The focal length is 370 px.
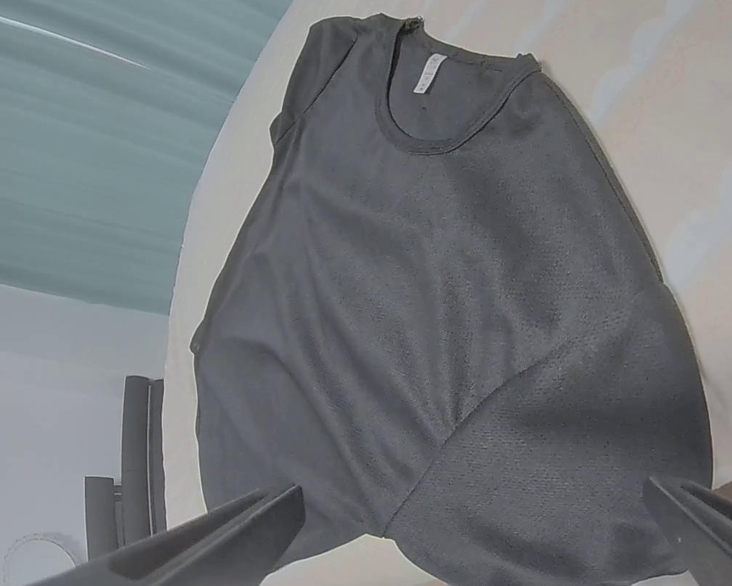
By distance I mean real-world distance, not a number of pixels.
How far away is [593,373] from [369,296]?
152 mm

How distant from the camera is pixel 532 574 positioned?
0.427 ft

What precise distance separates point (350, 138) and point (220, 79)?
1542 mm

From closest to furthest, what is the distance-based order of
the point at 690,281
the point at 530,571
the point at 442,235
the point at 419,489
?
the point at 690,281
the point at 530,571
the point at 419,489
the point at 442,235

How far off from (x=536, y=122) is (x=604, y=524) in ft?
0.588

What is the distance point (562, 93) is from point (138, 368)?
2.776m

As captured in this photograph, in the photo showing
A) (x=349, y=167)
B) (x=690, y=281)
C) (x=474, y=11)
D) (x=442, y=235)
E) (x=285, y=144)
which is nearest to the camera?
(x=690, y=281)

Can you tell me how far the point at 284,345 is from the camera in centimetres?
33.5

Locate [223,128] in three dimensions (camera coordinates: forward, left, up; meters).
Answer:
(1.376, 0.561, 0.614)

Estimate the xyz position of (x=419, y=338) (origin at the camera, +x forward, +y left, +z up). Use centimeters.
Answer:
(19.5, -2.7, -2.4)

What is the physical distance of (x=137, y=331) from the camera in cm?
247.6

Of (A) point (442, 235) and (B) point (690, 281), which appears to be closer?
(B) point (690, 281)

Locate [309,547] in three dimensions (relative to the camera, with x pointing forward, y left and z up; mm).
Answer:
(260, 52, -192)

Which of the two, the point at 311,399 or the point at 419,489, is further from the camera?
the point at 311,399

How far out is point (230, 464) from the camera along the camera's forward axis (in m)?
0.420

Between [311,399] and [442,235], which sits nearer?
[442,235]

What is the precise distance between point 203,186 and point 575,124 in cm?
139.7

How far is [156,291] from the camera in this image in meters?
2.448

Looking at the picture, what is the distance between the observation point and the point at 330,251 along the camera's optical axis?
30.0cm

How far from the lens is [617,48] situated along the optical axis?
0.129 metres

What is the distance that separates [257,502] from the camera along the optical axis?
0.276 feet

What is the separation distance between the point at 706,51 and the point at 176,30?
179.8 cm

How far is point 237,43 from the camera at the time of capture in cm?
139.5
